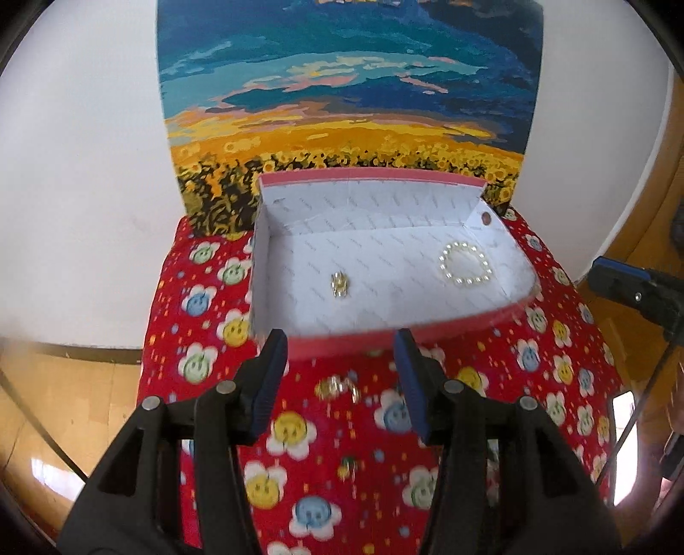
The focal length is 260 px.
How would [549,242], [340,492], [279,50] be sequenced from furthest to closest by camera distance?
1. [549,242]
2. [279,50]
3. [340,492]

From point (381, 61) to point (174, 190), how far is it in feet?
1.035

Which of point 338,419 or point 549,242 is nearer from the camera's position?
point 338,419

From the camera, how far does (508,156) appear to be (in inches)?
11.89

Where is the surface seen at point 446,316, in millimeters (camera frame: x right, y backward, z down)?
(108, -245, 44)

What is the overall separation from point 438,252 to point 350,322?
147 millimetres

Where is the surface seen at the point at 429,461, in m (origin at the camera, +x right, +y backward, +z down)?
(0.072, -0.158, 0.148)

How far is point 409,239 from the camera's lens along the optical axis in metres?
0.317

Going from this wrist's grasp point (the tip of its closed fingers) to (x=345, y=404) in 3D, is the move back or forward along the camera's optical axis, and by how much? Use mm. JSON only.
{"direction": "forward", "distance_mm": 60}

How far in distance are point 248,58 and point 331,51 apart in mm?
83

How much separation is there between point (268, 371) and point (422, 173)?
0.259 meters

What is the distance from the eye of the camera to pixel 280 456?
0.160 m

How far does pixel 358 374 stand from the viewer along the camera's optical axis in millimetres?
208

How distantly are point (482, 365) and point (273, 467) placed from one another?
20.3cm

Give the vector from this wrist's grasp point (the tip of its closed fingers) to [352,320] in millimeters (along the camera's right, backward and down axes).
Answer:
(14, -108, 9)

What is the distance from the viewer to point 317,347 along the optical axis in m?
0.194

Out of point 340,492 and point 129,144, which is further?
point 129,144

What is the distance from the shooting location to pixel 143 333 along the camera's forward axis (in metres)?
0.542

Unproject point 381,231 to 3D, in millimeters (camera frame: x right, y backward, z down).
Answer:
(55, -325, -52)

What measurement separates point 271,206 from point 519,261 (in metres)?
0.290

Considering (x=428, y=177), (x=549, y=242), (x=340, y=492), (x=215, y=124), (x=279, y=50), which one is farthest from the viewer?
(x=549, y=242)

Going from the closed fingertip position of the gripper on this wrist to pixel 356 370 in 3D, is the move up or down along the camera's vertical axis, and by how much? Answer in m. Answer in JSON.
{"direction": "down", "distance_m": 0.048}

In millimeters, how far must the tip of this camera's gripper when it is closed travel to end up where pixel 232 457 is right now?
86

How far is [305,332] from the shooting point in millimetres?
229

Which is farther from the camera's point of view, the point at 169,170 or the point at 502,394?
the point at 169,170

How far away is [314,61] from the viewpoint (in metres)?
0.199

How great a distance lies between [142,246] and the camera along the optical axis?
0.360m
